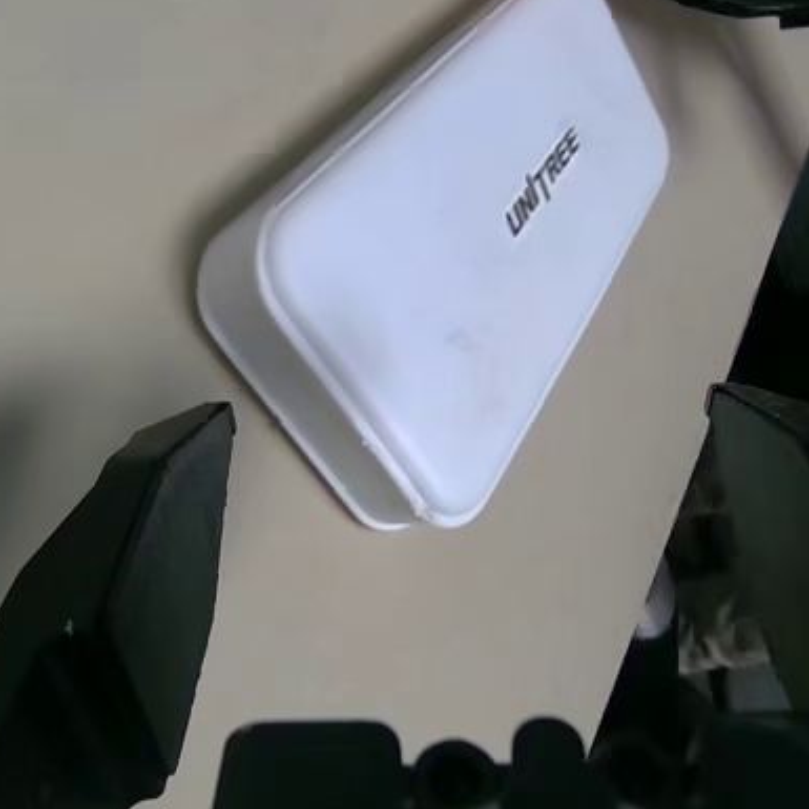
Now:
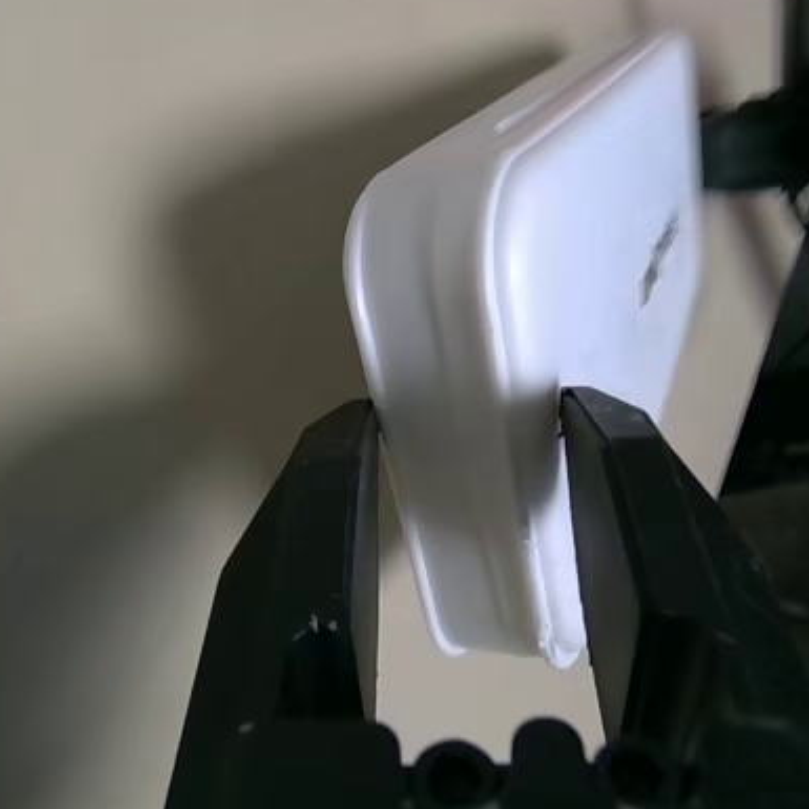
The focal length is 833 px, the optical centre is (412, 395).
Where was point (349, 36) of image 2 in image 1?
[276, 28]
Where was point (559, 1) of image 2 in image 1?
out of view
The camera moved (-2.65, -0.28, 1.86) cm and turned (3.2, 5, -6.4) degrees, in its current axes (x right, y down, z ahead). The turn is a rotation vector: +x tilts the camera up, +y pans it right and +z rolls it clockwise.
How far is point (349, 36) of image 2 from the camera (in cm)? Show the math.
Same point in image 1: (276, 28)
Lens distortion: small
Without the rotation = (276, 28) rotated by (-3.2, -5, 6.4) degrees = (244, 60)
Parallax in x = 244 − 349 = -105 px
Pixels from centre = 244 − 412 = -168 px
Depth = (focal length × move right − pixels from centre × move ahead) ÷ parallax = (833 × (-2.65) − (-168) × 1.86) ÷ (-105) = (-2207.45 − (-312.48)) ÷ (-105) = -1894.97 ÷ (-105) = 18.0 cm
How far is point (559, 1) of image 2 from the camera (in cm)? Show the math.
Same point in image 1: out of view, so can't triangulate
Depth by eye ≈ 26.3 cm
